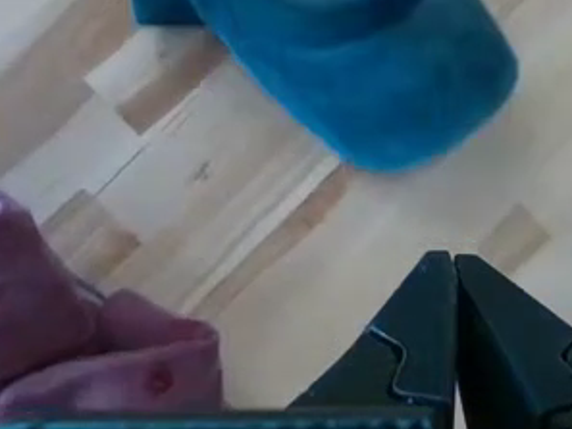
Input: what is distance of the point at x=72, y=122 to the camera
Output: 36.4 centimetres
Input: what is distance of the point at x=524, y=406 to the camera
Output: 6.3 centimetres
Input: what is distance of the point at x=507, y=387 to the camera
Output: 6.9 centimetres
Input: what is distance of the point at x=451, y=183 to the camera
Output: 36.8 centimetres
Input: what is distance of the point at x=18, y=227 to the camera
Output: 20.9 centimetres
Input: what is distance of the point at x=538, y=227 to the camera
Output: 36.8 centimetres
